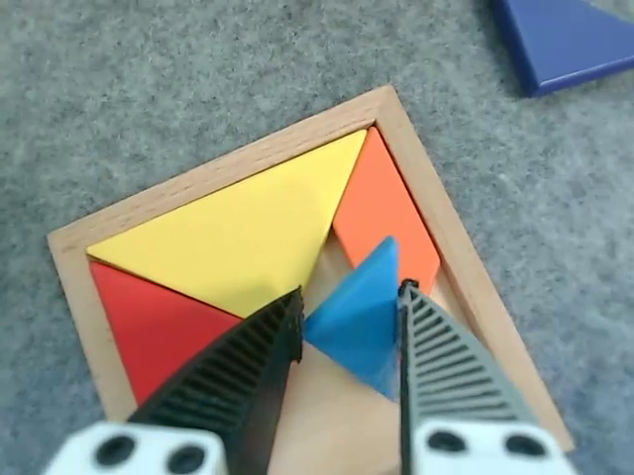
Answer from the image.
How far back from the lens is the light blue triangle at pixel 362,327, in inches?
4.8 in
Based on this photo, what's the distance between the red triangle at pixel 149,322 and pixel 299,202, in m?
0.059 m
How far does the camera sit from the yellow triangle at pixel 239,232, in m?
0.142 m
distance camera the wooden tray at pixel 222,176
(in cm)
14.6 cm
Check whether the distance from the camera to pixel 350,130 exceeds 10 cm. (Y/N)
Y
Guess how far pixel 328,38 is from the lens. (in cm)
16.1 cm
